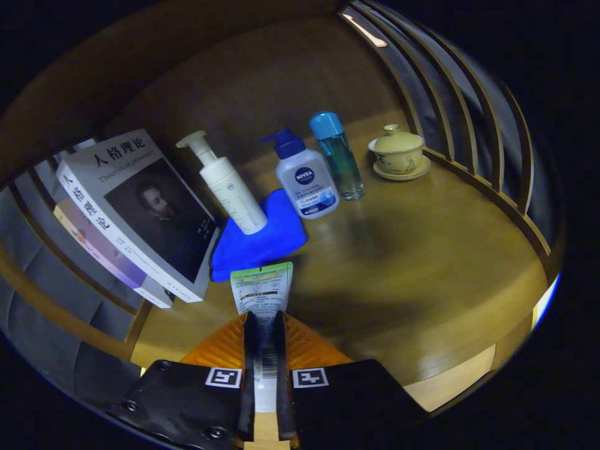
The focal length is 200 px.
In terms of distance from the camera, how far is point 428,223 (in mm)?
193

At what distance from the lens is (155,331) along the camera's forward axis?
0.655 feet

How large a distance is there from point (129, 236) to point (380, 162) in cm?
33.3

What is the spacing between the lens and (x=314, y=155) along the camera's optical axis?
8.77 inches

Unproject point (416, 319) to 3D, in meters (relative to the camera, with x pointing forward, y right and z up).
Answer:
(0.124, 0.095, -0.081)

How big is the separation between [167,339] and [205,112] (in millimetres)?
394

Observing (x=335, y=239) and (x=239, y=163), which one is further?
(x=239, y=163)

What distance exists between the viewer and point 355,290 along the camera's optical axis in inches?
6.74

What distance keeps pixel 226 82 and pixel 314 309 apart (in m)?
0.372

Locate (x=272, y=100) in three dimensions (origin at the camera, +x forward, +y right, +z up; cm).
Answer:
(26.0, -3.4, 22.1)

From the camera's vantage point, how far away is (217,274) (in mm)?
237

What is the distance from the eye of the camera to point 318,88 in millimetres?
249

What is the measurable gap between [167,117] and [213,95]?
0.303ft

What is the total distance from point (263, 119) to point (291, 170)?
0.461ft

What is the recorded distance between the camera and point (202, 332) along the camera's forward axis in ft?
0.600

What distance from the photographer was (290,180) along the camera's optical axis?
233mm

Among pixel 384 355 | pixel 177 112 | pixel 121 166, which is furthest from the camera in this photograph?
pixel 177 112

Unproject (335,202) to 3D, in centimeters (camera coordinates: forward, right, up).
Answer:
(26.8, 4.7, 3.4)

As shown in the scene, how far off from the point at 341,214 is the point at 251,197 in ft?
0.399

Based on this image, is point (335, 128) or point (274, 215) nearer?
point (335, 128)

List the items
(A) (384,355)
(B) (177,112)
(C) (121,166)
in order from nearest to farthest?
(A) (384,355), (C) (121,166), (B) (177,112)

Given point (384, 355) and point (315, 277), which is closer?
point (384, 355)

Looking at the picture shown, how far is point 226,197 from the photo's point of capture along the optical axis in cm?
24.5
